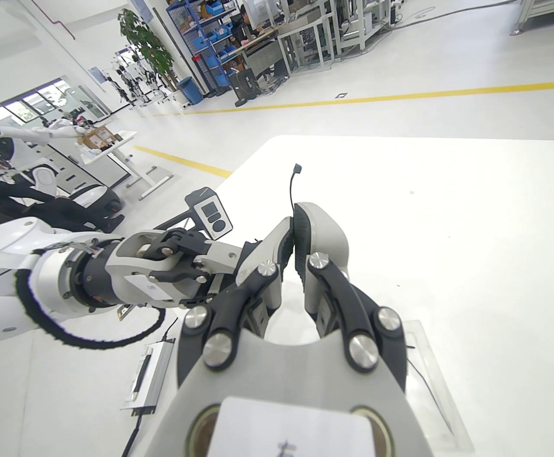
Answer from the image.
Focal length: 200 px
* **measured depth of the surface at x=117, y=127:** 4.60 meters.
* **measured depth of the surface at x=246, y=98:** 3.64 meters.
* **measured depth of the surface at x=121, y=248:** 0.16 meters.
